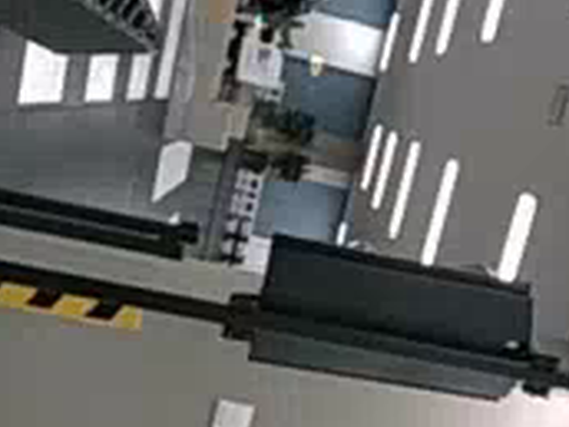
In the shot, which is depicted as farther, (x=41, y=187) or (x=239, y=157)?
(x=239, y=157)

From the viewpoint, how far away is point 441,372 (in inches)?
71.14

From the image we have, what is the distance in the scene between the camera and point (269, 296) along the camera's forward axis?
1.768 m

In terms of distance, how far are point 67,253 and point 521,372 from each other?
162.3cm

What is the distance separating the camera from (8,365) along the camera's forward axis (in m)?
2.502

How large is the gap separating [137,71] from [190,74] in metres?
1.729

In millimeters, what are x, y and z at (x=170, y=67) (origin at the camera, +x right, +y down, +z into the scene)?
(-905, -1206, 6342)

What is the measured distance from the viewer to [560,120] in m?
4.041

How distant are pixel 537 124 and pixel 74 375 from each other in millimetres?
3229

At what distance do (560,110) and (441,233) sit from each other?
2360mm

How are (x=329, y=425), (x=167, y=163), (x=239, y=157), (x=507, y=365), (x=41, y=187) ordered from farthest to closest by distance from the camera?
1. (x=239, y=157)
2. (x=167, y=163)
3. (x=41, y=187)
4. (x=329, y=425)
5. (x=507, y=365)

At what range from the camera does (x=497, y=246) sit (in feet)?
15.277

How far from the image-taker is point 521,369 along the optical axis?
1.719 meters

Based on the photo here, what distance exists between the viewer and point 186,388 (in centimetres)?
250.9

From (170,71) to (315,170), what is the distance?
5.339m

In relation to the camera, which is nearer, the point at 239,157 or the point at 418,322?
the point at 418,322

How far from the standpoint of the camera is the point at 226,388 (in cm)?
250.7

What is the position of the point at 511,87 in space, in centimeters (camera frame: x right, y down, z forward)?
(168.3, -94.0, 517.1)

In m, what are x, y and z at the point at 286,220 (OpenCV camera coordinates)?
(0.079, 0.117, 11.763)

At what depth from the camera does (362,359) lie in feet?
5.935

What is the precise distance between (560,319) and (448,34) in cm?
510.5

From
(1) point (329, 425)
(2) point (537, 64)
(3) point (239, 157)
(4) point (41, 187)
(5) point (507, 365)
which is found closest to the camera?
(5) point (507, 365)

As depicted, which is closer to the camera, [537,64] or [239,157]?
[537,64]
